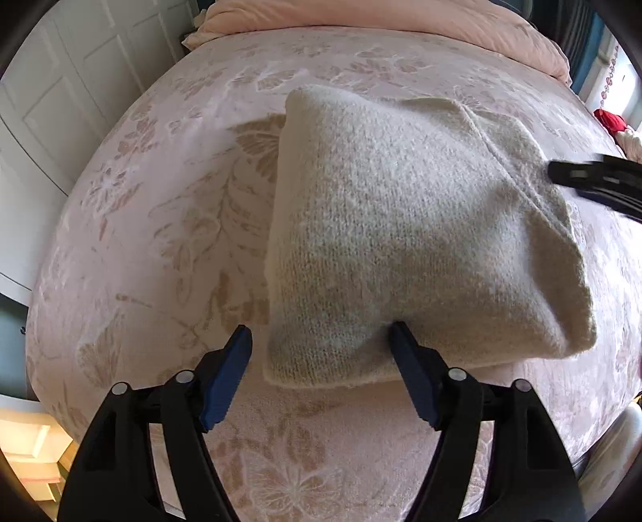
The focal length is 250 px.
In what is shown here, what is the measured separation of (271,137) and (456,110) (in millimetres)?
192

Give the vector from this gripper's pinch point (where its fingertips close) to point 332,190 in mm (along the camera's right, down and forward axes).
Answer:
(7, -75, 1)

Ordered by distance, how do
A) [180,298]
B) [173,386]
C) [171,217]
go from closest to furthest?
[173,386] < [180,298] < [171,217]

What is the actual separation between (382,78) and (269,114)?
193mm

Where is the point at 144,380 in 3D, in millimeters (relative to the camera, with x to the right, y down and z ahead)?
(-141, 95, 144)

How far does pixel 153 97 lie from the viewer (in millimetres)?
353

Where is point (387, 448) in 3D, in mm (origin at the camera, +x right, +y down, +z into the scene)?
(44, 123, 124)

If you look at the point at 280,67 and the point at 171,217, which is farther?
the point at 280,67

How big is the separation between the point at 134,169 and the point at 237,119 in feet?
0.52

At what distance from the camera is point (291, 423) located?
13.4cm

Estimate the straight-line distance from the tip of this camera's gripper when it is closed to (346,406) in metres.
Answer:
0.06

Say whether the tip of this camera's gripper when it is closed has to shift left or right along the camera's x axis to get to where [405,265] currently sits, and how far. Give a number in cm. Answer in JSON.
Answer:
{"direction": "right", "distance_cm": 4.3}

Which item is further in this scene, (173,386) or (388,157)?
(388,157)

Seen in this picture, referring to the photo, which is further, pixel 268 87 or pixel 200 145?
pixel 268 87

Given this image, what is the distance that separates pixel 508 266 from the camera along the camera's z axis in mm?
115

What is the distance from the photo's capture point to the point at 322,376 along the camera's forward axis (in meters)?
0.11

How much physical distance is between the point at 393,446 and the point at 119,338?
9.27 inches

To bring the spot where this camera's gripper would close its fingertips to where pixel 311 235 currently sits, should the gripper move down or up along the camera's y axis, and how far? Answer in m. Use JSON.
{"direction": "up", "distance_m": 0.048}

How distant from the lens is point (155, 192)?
0.22 meters

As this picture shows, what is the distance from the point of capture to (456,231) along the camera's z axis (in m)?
0.12

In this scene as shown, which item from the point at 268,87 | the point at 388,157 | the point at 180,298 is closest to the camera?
the point at 388,157

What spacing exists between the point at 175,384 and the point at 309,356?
6.5 cm

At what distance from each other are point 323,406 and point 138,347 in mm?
156

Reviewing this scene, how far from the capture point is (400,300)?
0.382ft

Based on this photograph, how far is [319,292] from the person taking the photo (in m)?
0.12

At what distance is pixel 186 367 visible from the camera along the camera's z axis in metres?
0.15

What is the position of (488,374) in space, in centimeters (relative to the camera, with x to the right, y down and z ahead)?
(12.4, 8.3, 13.8)
